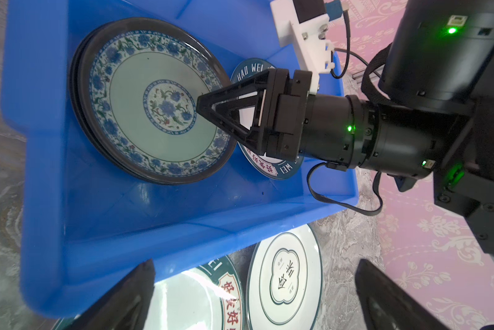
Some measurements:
Input: How far are the gripper fingertips from the blue bin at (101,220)?
Output: Estimated at 151mm.
Input: If you want to line up with the teal-lettered plate at (196,303), is it a left or a right move?
Output: From what I can see, left.
Input: Sideways adjustment for the blue-flowered plate at (145,69)?
Output: Something like 103mm to the left.
Input: After going 40mm forward, am I still short of the teal-lettered plate at (196,303)?
Output: Yes.
Input: What is the remaining forward travel for the fingers to reach the blue-flowered plate at (145,69)?
Output: Approximately 150mm.
